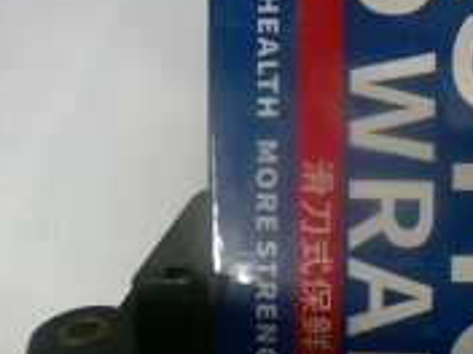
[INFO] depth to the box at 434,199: 5.7 centimetres.
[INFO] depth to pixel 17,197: 26.7 centimetres.
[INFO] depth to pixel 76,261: 26.0 centimetres.
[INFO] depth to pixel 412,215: 5.8 centimetres.
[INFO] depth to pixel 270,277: 6.1 centimetres.
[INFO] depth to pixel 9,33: 27.4 centimetres.
